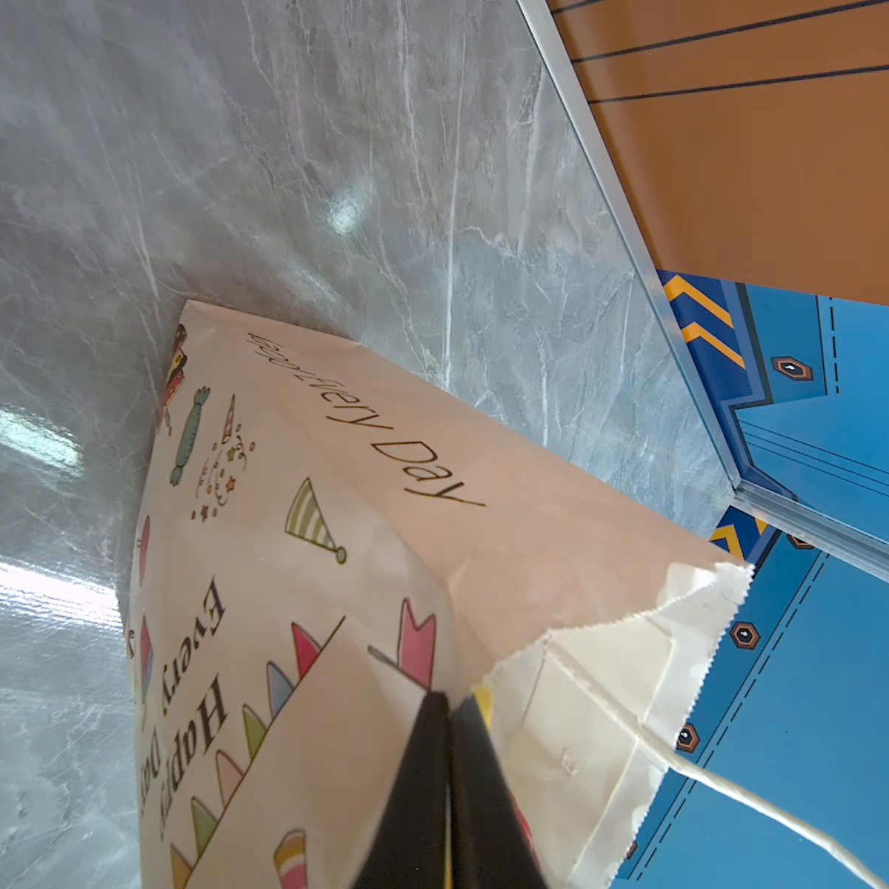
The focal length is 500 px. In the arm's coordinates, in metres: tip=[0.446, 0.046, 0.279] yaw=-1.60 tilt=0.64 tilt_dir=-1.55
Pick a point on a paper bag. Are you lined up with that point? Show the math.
Paper bag: at (375, 553)
Where the gripper would land, going straight down: (408, 661)
Offset right in the image ≈ 0.005 m (measured parallel to the ground, though from here the point appears left of the landing spot)
Offset up in the image ≈ 0.013 m
Image right, in the arm's axes = (cos(yaw), sin(yaw)) = (cos(-1.60), sin(-1.60)) = (-0.029, -1.000)
Image up, in the arm's axes = (-sin(yaw), cos(yaw)) = (1.000, -0.029)
Move = offset right · image right + offset up · image up = 0.005 · (-0.029, -1.000) + 0.013 · (1.000, -0.029) = (0.013, -0.005) m
New position = tip + move = (0.446, 0.046) + (0.013, -0.005) = (0.459, 0.041) m
Length of the move = √(0.013² + (-0.005)²) = 0.014 m
Lined up (within 0.02 m)? 0.014 < 0.02, so yes
